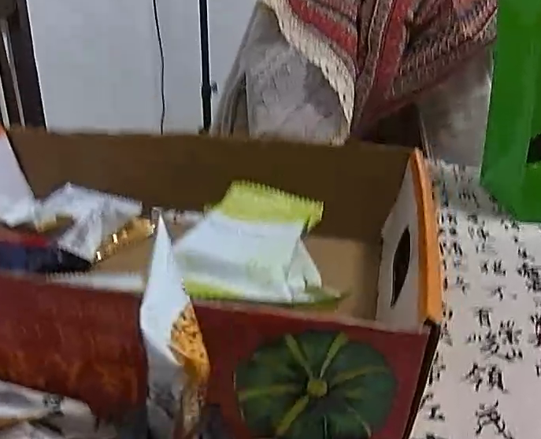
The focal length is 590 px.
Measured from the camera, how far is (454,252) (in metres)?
0.413

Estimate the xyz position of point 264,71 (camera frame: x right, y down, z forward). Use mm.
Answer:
(-7, -288, 1124)

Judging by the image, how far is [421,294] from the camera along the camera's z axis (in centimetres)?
21.6

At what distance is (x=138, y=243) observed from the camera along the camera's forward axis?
0.404 metres

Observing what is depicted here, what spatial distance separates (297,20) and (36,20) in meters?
0.619

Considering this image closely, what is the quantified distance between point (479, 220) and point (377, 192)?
122mm

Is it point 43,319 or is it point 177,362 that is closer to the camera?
point 177,362

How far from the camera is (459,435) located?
9.40 inches

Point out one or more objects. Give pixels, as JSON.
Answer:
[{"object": "thin white-and-orange snack packet", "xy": [176, 341]}]

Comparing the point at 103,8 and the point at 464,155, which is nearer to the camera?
the point at 464,155

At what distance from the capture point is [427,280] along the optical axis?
0.219 m

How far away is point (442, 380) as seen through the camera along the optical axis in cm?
27.6

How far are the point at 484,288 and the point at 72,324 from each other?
0.865 feet

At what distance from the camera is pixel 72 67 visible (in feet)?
4.696

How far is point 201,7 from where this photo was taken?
1.669 metres

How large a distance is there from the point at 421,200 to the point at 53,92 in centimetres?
125.3

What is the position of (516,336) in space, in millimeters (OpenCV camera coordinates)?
(144, 63, 313)

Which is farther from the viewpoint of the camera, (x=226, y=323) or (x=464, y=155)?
(x=464, y=155)
